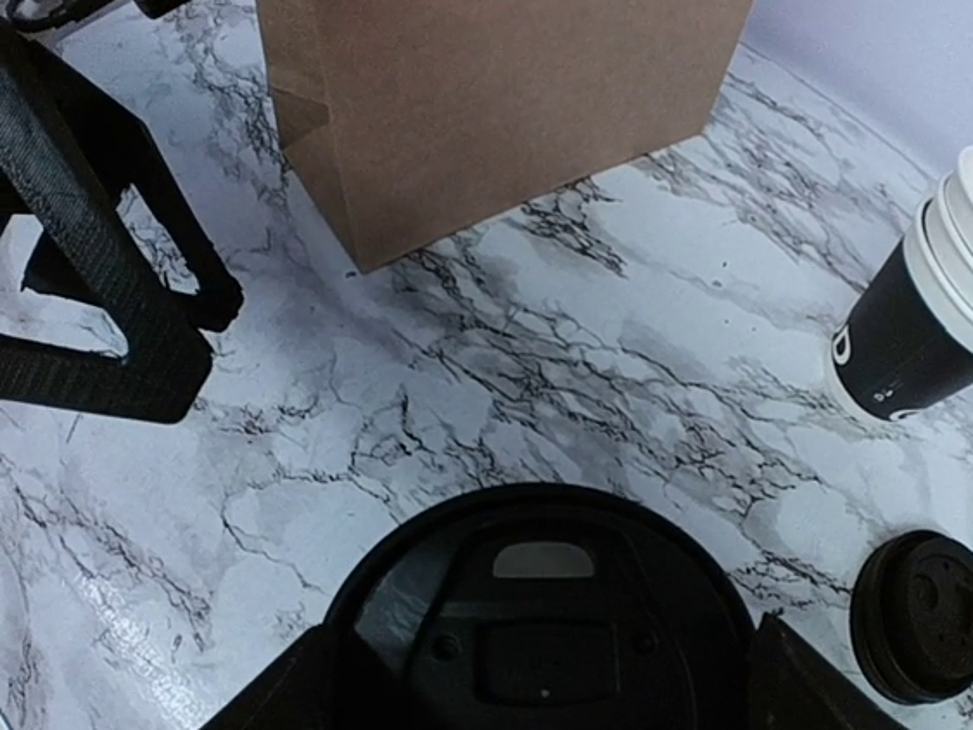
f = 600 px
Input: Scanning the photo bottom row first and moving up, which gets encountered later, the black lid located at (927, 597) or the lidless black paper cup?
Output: the lidless black paper cup
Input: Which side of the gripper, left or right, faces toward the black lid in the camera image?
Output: right
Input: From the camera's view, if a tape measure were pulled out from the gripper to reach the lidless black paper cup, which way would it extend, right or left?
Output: right
